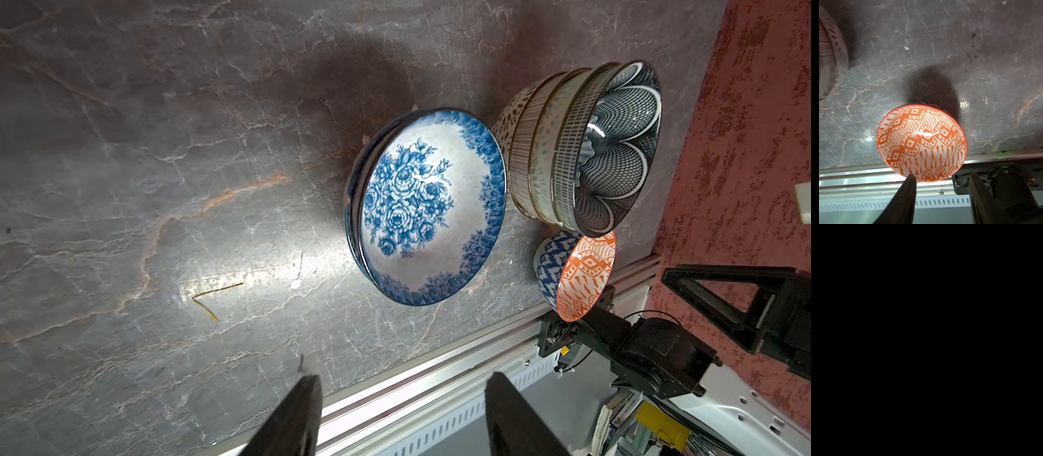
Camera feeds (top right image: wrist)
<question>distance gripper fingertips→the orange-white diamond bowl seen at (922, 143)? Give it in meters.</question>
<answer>About 0.124 m.</answer>
